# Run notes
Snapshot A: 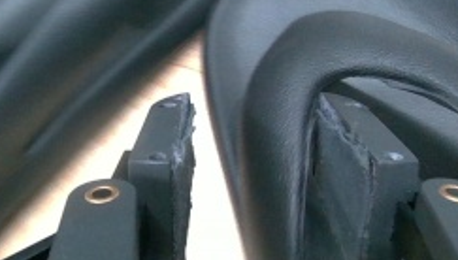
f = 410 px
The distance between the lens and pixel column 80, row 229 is 6.2 cm.
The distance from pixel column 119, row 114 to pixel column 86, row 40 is 4.5 cm.
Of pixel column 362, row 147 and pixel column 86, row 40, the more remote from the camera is pixel column 86, row 40.
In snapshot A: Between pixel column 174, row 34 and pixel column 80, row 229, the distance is 13.1 cm.
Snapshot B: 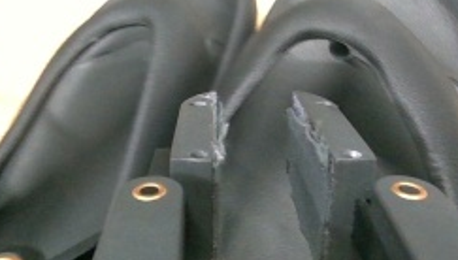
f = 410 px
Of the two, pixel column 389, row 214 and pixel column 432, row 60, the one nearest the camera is pixel column 389, row 214.
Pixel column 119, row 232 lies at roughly 6.2 cm from the camera.
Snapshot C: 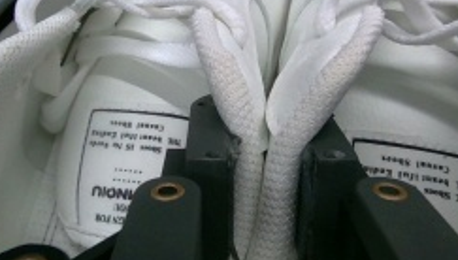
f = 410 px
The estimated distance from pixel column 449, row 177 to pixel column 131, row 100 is 9.6 cm.
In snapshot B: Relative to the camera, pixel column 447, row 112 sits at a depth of 11.1 cm.
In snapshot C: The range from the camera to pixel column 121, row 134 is 13.0 cm.
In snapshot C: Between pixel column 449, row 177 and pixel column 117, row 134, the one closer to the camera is pixel column 449, row 177.
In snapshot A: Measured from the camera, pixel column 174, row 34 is 18.0 cm away.
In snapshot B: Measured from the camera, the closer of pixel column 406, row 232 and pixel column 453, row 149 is pixel column 406, row 232.
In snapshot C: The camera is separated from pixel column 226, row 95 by 9.6 cm.
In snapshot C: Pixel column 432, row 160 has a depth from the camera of 11.1 cm.
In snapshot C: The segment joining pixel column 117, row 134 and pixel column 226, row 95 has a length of 4.9 cm.
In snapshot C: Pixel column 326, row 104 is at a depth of 9.2 cm.
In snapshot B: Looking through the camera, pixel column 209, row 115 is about 9.5 cm away.
